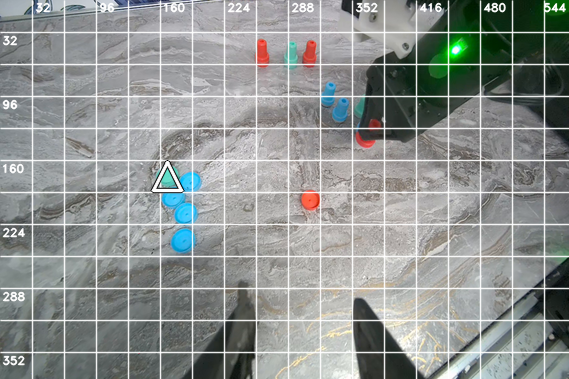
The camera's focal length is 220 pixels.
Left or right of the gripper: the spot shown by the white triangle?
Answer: Left
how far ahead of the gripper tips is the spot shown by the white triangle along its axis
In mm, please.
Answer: 205 millimeters
